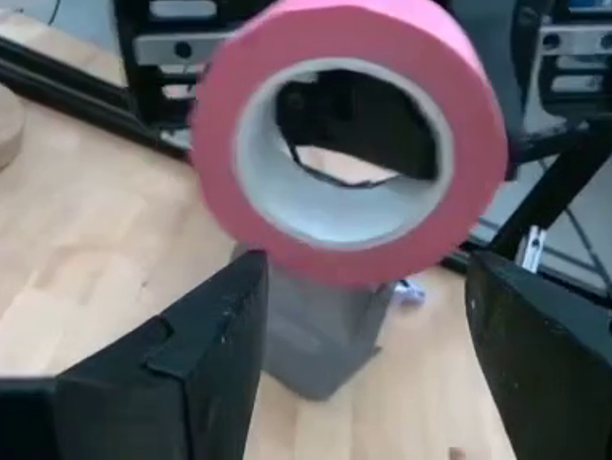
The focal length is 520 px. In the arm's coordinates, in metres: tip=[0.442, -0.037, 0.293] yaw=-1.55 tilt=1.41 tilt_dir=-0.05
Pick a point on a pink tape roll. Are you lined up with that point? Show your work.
Pink tape roll: pixel (349, 124)
Spot straight below the gripper: (363, 267)
Error right in the picture: about -0.006 m
Error up in the picture: about 0.047 m
Picture right, in the arm's axes = (cos(yaw), sin(yaw)) = (cos(-1.55), sin(-1.55)) = (0.021, -1.000)
Picture up, in the arm's axes = (-sin(yaw), cos(yaw)) = (1.000, 0.021)
Move = error right * picture right + error up * picture up = -0.006 * (0.021, -1.000) + 0.047 * (1.000, 0.021) = (0.047, 0.007) m
New position = tip + move = (0.442, -0.037) + (0.047, 0.007) = (0.489, -0.030) m
Length of the move = sqrt(0.047^2 + 0.007^2) = 0.048 m
Lined up (within 0.02 m)? 0.048 >= 0.02, so no
